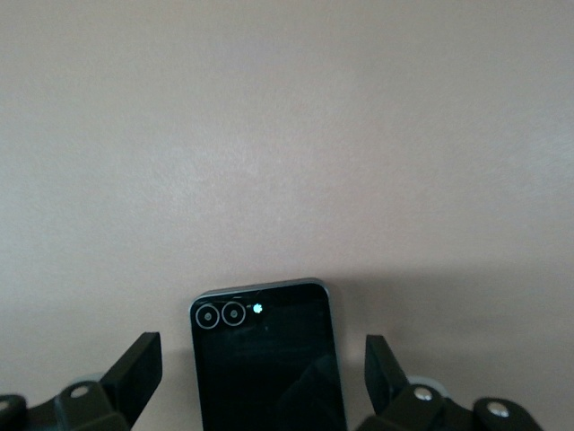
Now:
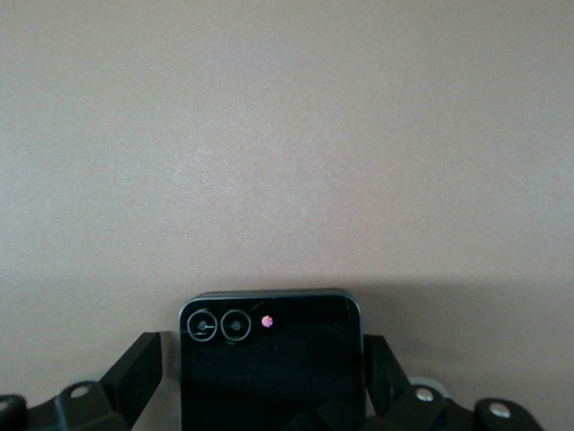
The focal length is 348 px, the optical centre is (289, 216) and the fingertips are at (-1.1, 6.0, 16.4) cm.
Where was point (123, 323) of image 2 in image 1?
[144, 322]
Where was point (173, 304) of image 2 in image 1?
[183, 303]
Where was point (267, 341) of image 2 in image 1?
[259, 324]
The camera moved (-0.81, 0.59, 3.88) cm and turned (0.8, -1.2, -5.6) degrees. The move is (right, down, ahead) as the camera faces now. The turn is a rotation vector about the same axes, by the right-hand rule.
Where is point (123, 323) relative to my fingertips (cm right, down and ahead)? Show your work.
In image 1: (144, 322)
Lens distortion: small
Corrected for the turn = (144, 322) rotated by (-0.8, 1.2, 5.6) degrees = (142, 312)
Shift in x = 142 - 123 = 19 px
Pixels from centre = 142 - 289 = -147 px
Depth = (focal length * move right - pixels from centre * move ahead) / shift = (348 * (-0.81) - (-147) * 3.88) / 19 = (-281.88 - (-570.36)) / 19 = 288.48 / 19 = 15.2 cm
Right of the camera = (x - centre x) * depth / focal length = (123 - 289) * 15.2 / 348 = -7.3 cm
Down from the camera = (y - centre y) * depth / focal length = (323 - 216) * 15.2 / 348 = 4.7 cm
Offset = (right, down, depth) - fingertips = (-7.3, 4.7, 15.2) - (-1.1, 6.0, 16.4) = (-6.2, -1.3, -1.2) cm
Between the fingers? no
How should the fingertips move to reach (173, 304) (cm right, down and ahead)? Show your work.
In image 1: (183, 303)
Lens distortion: small
Corrected for the turn = (183, 303) rotated by (-0.8, 1.2, 5.6) degrees = (182, 297)
Shift in x = 182 - 173 = 9 px, too small to triangulate
Depth ~ 15.2 cm
Right of the camera = (x - centre x) * depth / focal length = (173 - 289) * 15.2 / 348 = -5.1 cm
Down from the camera = (y - centre y) * depth / focal length = (304 - 216) * 15.2 / 348 = 3.8 cm
Offset = (right, down, depth) - fingertips = (-5.1, 3.8, 15.2) - (-1.1, 6.0, 16.4) = (-4.0, -2.2, -1.2) cm
Between the fingers? no
